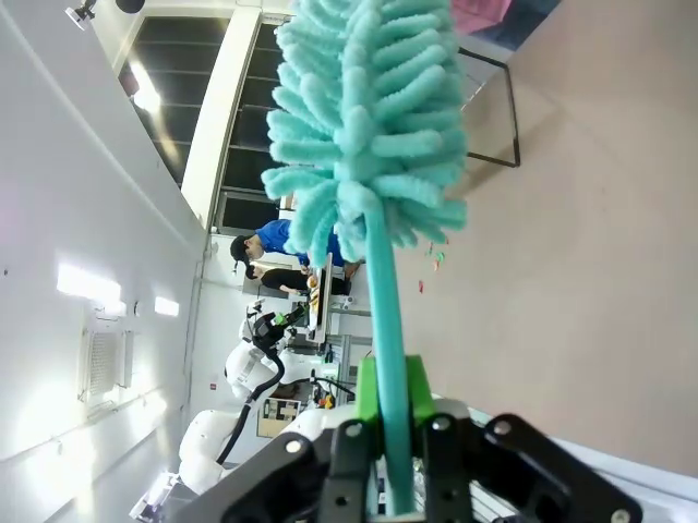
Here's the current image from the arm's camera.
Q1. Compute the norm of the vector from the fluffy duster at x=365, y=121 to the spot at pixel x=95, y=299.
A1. 3.24 m.

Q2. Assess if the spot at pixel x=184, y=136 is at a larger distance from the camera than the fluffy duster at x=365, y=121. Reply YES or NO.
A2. YES.

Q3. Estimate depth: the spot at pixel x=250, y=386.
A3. 1.15 m.

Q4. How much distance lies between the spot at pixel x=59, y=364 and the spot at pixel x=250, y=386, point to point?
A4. 1.93 m.

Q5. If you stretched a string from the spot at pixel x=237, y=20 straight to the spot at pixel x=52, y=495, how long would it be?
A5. 6.43 m.

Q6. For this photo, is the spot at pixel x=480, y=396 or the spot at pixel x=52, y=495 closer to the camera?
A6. The spot at pixel x=480, y=396.

